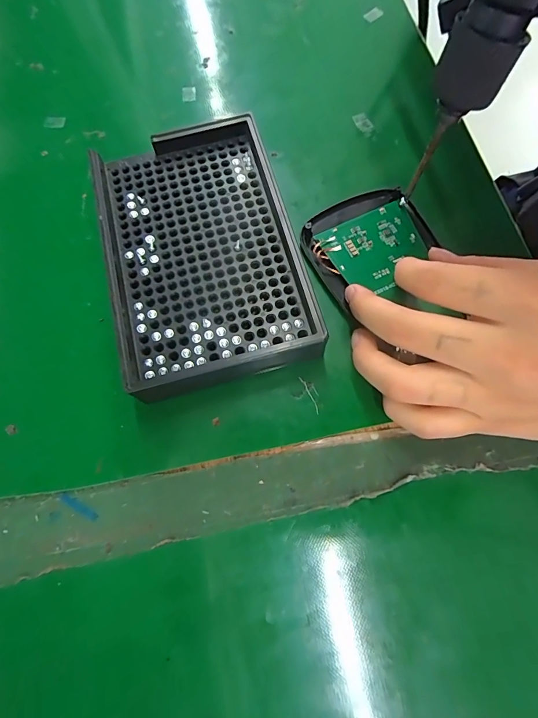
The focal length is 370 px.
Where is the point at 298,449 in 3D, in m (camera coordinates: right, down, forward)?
(0.014, 0.042, 0.172)

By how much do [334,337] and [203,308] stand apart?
0.215ft

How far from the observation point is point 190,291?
0.18m

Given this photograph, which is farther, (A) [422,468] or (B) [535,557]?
(B) [535,557]

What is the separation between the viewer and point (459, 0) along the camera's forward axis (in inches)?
7.83

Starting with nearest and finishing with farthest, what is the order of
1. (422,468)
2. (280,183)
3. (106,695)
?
(422,468)
(280,183)
(106,695)

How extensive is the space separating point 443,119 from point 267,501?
0.18m

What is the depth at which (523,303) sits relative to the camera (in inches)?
5.01

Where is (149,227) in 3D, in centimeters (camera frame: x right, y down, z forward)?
(-6.2, -6.8, 19.4)

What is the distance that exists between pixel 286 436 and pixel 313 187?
14.1cm

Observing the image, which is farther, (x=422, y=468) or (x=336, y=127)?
(x=336, y=127)

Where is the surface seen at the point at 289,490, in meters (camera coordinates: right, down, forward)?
(0.009, 0.058, 0.164)

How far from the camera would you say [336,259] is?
0.19 meters

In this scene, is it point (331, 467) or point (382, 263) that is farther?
point (382, 263)

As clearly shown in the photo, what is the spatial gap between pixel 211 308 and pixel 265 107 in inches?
5.93

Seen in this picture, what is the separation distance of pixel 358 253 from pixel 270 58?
0.16 meters

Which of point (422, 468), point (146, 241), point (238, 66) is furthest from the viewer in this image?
point (238, 66)

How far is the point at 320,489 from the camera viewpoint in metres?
0.16

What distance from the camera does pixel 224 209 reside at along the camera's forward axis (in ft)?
0.64

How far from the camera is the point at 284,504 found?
0.16 m

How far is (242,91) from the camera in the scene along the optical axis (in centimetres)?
24.2

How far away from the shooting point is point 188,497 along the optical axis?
0.543ft

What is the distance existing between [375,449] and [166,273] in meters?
0.13
